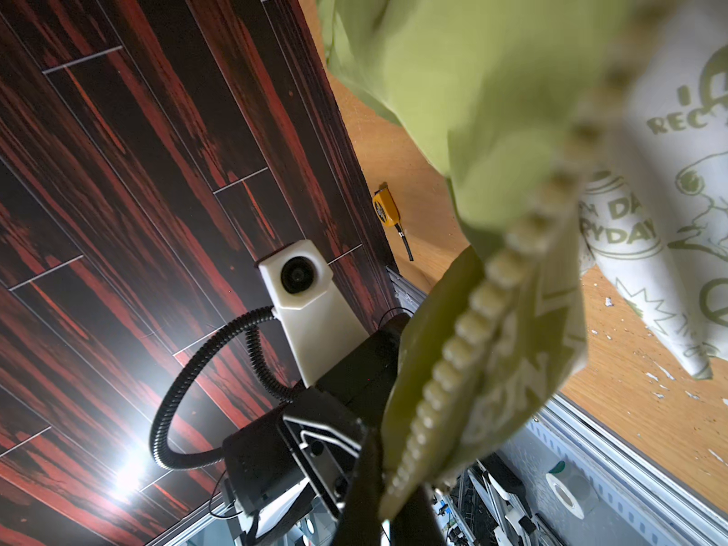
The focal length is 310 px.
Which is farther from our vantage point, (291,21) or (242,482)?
(291,21)

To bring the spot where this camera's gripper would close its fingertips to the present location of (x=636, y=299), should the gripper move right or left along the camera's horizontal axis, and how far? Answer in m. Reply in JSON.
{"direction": "right", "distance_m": 0.152}

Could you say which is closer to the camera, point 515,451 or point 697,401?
point 697,401

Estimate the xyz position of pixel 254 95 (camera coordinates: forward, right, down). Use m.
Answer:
(0.569, -0.199, -0.304)

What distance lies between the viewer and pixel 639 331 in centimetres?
21.5

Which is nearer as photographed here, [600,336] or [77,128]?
[600,336]

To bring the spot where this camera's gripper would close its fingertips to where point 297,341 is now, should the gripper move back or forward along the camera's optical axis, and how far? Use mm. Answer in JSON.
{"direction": "forward", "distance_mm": 96}

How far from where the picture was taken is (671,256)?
0.504ft

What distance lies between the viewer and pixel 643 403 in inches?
9.53

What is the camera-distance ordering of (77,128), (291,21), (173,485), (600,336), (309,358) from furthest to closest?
(173,485), (291,21), (77,128), (600,336), (309,358)

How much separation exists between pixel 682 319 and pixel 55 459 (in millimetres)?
955

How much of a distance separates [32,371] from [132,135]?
0.43m

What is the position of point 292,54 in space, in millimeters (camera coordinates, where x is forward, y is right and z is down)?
(572, -130, -380)

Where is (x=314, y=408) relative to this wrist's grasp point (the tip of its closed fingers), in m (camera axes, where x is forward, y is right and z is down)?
(0.072, -0.031, 0.019)

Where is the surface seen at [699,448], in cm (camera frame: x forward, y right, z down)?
(21.3, 25.2, 12.3)

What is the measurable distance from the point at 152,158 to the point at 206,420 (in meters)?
0.53

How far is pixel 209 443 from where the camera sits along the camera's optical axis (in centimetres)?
74.0

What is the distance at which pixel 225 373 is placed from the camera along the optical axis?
2.304ft

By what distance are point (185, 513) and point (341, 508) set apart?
964mm

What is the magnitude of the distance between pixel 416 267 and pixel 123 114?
544mm

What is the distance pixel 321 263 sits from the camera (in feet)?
0.60

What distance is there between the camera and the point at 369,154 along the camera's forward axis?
20.64 inches

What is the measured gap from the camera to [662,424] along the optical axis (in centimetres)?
23.4

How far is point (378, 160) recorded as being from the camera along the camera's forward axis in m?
0.50

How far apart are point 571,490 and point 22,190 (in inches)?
34.37

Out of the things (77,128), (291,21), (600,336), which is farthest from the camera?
(291,21)

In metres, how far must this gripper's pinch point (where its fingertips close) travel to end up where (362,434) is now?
0.06
